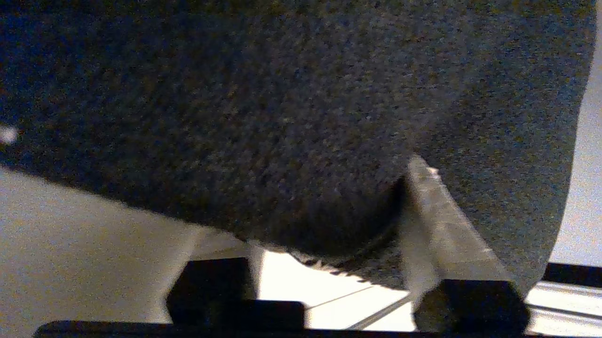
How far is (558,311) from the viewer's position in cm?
40.9

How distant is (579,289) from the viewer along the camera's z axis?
16.18 inches
